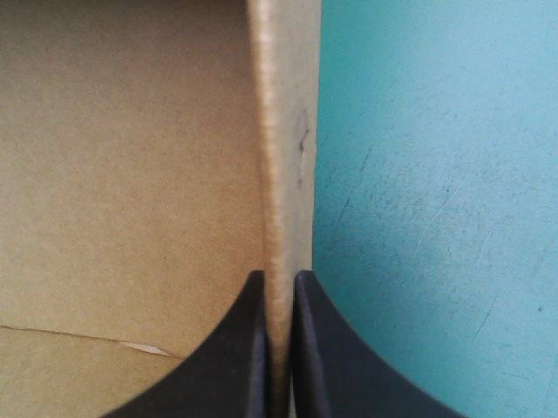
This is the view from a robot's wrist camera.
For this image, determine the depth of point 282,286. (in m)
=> roughly 0.093 meters
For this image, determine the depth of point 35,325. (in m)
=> roughly 0.223 meters
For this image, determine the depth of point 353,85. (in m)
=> roughly 0.440 meters
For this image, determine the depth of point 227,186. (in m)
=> roughly 0.177 meters
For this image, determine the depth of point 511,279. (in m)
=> roughly 0.349 meters
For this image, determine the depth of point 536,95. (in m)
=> roughly 0.383 meters
